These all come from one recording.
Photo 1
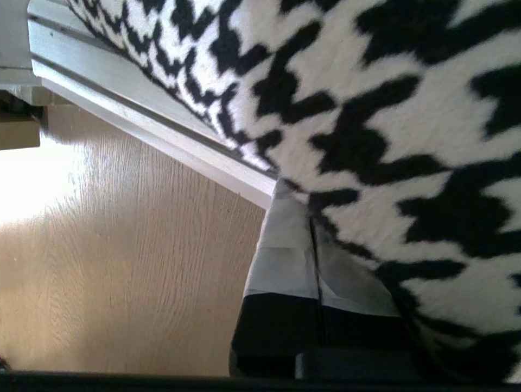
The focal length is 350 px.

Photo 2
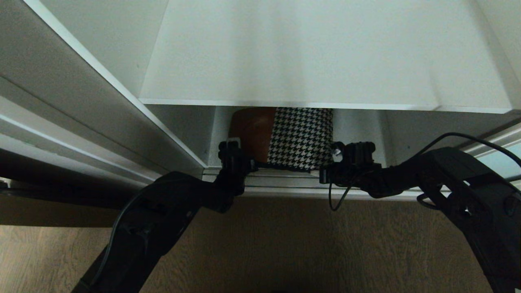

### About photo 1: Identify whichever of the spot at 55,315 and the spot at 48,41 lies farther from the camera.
The spot at 55,315 is farther.

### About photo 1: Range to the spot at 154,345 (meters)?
Approximately 0.523 m.

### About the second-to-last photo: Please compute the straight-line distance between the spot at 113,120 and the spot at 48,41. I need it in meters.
About 0.119 m, straight-line.

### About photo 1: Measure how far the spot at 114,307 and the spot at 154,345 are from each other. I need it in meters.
They're about 0.105 m apart.

